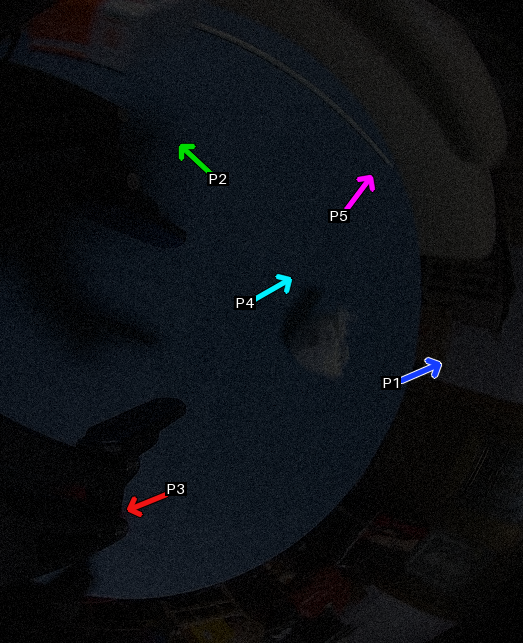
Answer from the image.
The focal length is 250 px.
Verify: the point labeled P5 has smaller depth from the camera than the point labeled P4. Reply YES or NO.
NO.
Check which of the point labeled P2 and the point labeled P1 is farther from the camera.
The point labeled P1.
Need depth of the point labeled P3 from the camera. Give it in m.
0.153 m.
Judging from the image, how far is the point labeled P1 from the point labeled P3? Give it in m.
2.072 m.
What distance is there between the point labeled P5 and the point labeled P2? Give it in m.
0.254 m.
